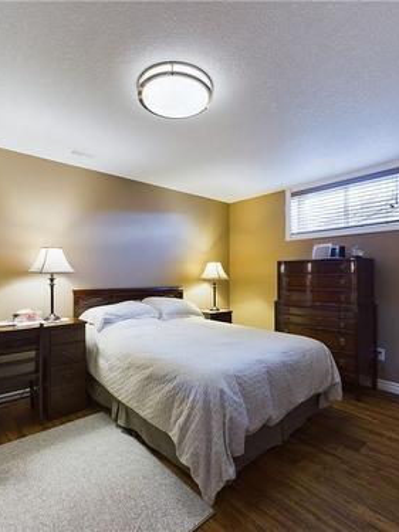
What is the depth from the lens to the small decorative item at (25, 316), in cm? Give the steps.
Edges: (12, 319), (42, 319)
Physical size across the view ≈ 27.5 cm
Size in the image = 42 − 12 = 30 px
Focal length ≈ 300 px
Distance from the camera = focal length × physical size / size in the image = 300 × 27.5 / 30 = 275.0 cm
